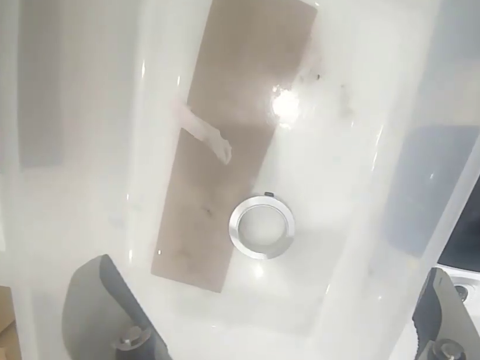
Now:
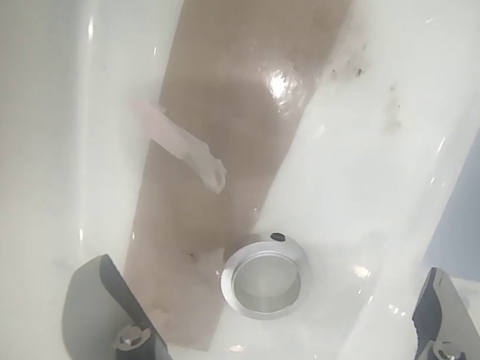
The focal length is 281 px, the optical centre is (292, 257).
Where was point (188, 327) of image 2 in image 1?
[205, 271]
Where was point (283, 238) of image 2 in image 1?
[273, 195]
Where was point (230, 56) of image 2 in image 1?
[233, 71]
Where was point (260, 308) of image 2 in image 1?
[260, 250]
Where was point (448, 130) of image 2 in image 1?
[387, 114]
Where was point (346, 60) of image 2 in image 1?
[310, 69]
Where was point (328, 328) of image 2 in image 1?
[312, 272]
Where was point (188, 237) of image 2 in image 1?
[206, 198]
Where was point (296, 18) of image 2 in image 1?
[275, 44]
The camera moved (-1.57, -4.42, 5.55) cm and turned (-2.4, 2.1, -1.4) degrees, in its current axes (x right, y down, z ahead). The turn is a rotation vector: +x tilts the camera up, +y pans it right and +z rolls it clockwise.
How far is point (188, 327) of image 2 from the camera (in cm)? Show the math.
Same point in image 1: (205, 271)
Lens distortion: small
Corrected for the turn = (205, 271) rotated by (2.4, -2.1, 1.4) degrees = (194, 257)
Disparity in y = 257 - 327 = -70 px
Pixels from centre = 257 - 257 = 0 px
Depth = (focal length * move down - pixels from centre * move ahead) / disparity = (281 * (-4.42) - 0 * 5.55) / (-70) = (-1242.02 - 0) / (-70) = -1242.02 / (-70) = 17.7 cm
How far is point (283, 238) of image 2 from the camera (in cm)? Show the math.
Same point in image 1: (273, 195)
Lens distortion: small
Corrected for the turn = (273, 195) rotated by (2.4, -2.1, 1.4) degrees = (264, 182)
Disparity in y = 182 - 238 = -56 px
Pixels from centre = 182 - 257 = -75 px
Depth = (focal length * move down - pixels from centre * move ahead) / disparity = (281 * (-4.42) - (-75) * 5.55) / (-56) = (-1242.02 - (-416.25)) / (-56) = -825.77 / (-56) = 14.7 cm
